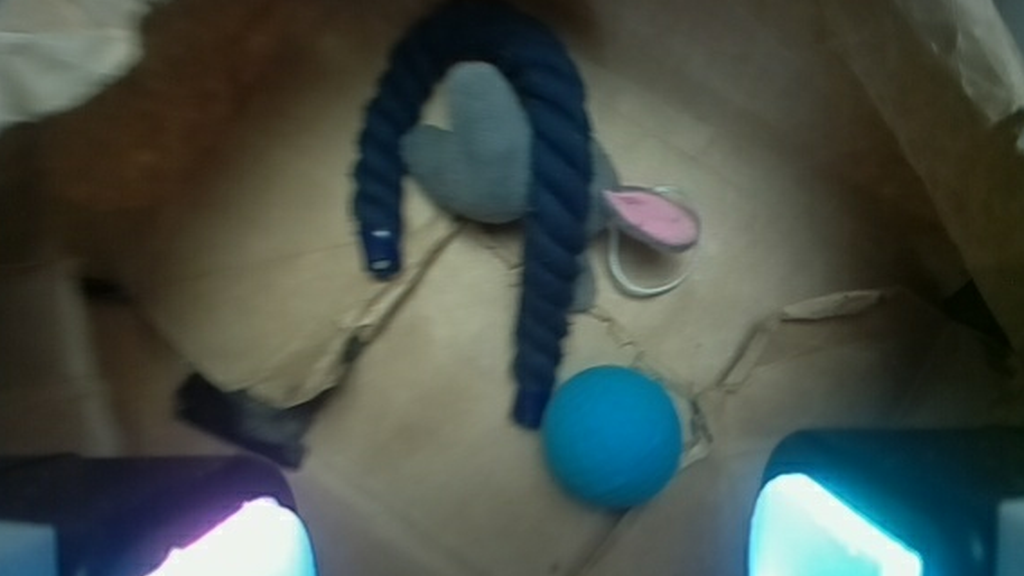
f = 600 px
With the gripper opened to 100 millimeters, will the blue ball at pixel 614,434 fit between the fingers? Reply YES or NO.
YES
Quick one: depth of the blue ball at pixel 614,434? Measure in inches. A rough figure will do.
6 inches
